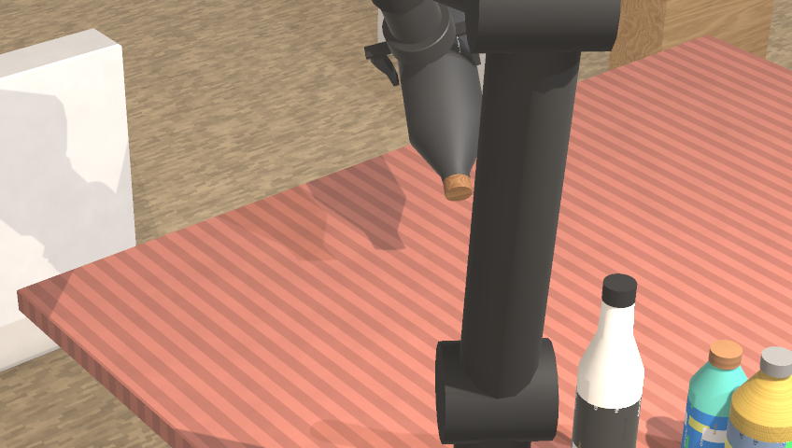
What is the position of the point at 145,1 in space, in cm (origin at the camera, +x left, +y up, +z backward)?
(65.0, 57.7, -432.1)

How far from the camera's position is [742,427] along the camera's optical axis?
4.901 feet

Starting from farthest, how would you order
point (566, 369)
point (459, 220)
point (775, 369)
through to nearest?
point (459, 220), point (566, 369), point (775, 369)

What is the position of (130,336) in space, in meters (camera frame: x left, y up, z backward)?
(0.285, -0.121, -1.792)

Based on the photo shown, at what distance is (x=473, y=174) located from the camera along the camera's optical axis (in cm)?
211.8

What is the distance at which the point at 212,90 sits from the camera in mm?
3880

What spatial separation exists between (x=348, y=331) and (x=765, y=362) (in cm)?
50.4

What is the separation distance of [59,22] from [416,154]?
2.251 meters

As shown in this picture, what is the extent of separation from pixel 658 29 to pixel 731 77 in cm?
52.3

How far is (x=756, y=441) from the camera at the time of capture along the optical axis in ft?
4.885

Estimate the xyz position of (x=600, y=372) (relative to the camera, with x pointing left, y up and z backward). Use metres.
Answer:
(-0.183, -0.133, -1.495)

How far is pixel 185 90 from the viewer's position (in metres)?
3.877

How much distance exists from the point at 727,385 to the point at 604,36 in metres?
0.529

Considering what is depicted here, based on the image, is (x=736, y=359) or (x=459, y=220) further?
(x=459, y=220)

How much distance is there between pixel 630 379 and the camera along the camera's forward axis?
149.6cm

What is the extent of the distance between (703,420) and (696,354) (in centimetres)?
23.1

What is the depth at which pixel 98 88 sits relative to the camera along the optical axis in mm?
2787

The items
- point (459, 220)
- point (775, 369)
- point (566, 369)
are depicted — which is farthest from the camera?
point (459, 220)

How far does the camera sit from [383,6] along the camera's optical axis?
1.709 m

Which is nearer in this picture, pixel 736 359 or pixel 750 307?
pixel 736 359

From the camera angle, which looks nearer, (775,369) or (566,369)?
(775,369)

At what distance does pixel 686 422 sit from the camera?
1.582 metres

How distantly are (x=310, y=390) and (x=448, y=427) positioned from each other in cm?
35.1
